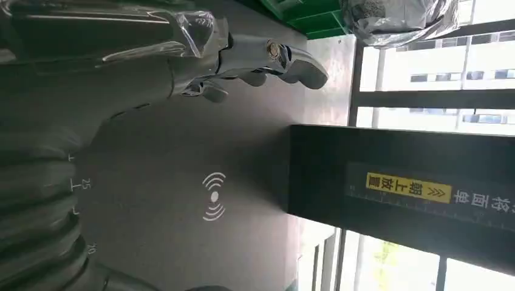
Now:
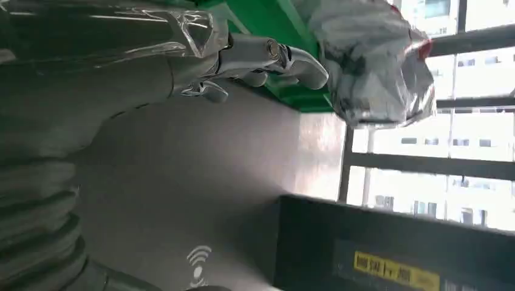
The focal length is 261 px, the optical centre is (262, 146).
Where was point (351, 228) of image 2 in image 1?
[363, 150]
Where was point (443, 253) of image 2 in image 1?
[456, 165]
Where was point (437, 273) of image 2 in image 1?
[449, 184]
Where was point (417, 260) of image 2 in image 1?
[430, 174]
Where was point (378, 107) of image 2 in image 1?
[394, 11]
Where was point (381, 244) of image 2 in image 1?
[394, 162]
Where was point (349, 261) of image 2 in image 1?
[361, 182]
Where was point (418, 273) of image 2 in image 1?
[430, 186]
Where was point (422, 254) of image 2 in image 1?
[435, 168]
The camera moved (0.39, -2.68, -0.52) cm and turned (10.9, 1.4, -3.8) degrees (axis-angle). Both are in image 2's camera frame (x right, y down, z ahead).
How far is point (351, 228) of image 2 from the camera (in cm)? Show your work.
Same point in image 1: (363, 150)
Lens distortion: small
Without the rotation = (363, 150) rotated by (-10.9, -1.4, 3.8) degrees = (356, 207)
Shift in y = 207 - 228 = -21 px
Pixels from centre = 207 - 146 = 61 px
Depth = (focal length × move down - pixels from centre × move ahead) / shift = (261 × (-2.68) - 61 × (-0.52)) / (-21) = (-699.48 - (-31.72)) / (-21) = -667.76 / (-21) = 31.8 cm
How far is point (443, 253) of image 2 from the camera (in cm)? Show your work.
Same point in image 1: (456, 165)
Lens distortion: small
Without the rotation = (456, 165) rotated by (-10.9, -1.4, 3.8) degrees = (450, 228)
Shift in y = 228 - 253 = -25 px
Pixels from centre = 228 - 146 = 82 px
Depth = (focal length × move down - pixels from centre × move ahead) / shift = (261 × (-2.68) - 82 × (-0.52)) / (-25) = (-699.48 - (-42.64)) / (-25) = -656.84 / (-25) = 26.3 cm
